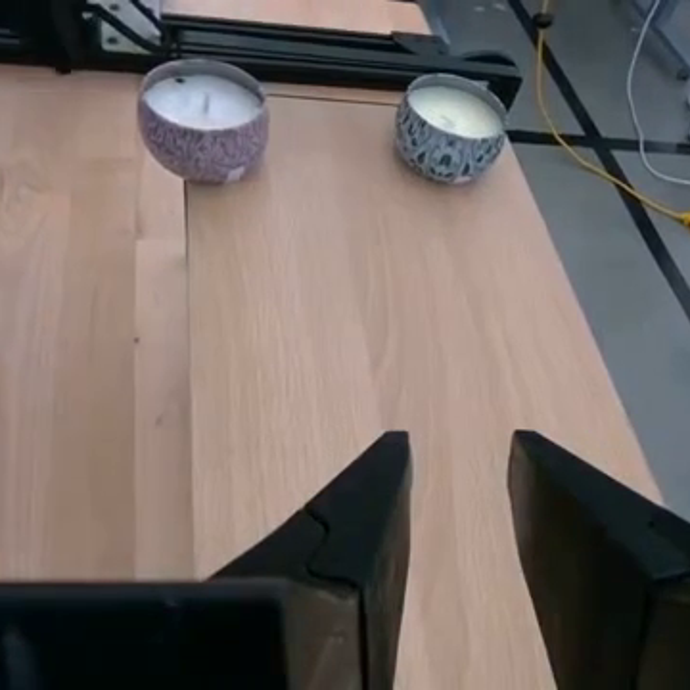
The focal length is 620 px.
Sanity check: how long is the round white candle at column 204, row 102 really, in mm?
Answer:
53
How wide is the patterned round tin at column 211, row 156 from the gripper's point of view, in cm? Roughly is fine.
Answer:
6
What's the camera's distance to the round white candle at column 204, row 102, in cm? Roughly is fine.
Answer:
30
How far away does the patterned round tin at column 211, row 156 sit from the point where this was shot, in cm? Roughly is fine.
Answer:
30
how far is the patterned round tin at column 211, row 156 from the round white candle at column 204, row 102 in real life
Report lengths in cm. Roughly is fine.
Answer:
3
